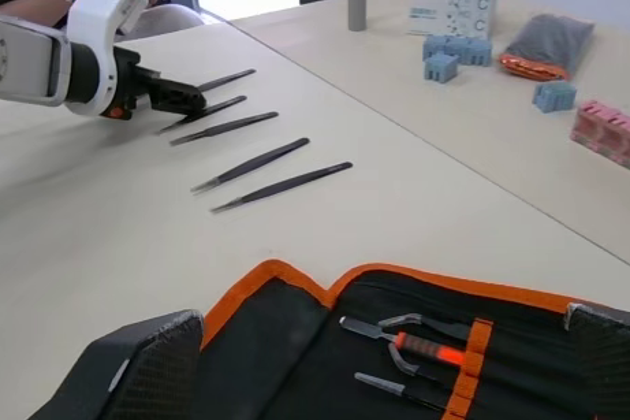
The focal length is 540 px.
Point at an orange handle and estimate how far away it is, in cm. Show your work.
Position in the image: (424, 348)
Edges: (397, 339), (462, 360)
Span in pixels = sqrt((462 - 397)^2 + (360 - 339)^2) = 68 px
Physical span: about 3.5 cm
Distance = focal length * physical span / span in pixels = 540 * 3.5 / 68 = 27.8 cm
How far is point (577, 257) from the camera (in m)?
0.336
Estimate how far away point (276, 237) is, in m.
0.362
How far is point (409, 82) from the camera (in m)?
0.546
